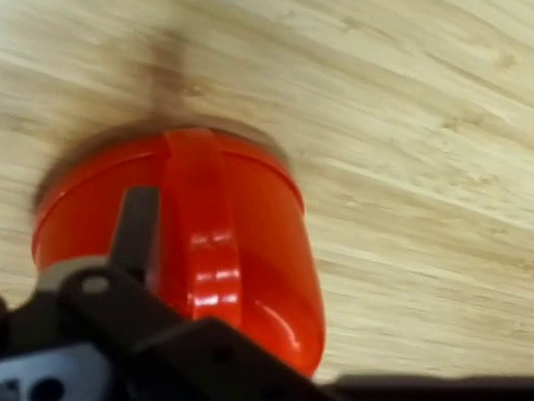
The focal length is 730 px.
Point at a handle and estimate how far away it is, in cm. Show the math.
Position in the image: (193, 185)
Opposite edges: (177, 234), (233, 224)
Size in pixels = sqrt((233 - 177)**2 + (234 - 224)**2) = 57 px
Physical size ~ 1.6 cm
Depth = focal length * physical size / size in pixels = 730 * 1.6 / 57 = 20.5 cm
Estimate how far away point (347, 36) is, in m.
0.253
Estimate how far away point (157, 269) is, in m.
0.137
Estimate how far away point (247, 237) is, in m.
0.240
